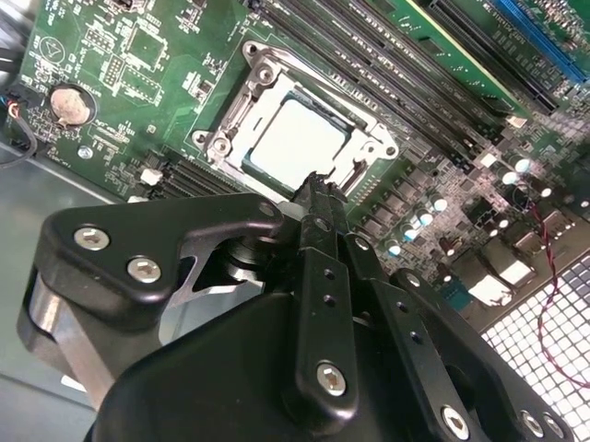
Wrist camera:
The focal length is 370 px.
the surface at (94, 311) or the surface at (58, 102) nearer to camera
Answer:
surface at (94, 311)
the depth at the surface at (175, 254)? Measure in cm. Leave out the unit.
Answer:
7.7
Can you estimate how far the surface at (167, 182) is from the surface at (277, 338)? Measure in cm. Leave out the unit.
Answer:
16.7
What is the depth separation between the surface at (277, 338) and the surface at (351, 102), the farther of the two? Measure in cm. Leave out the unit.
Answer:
10.6
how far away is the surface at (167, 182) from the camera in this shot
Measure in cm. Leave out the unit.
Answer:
21.8
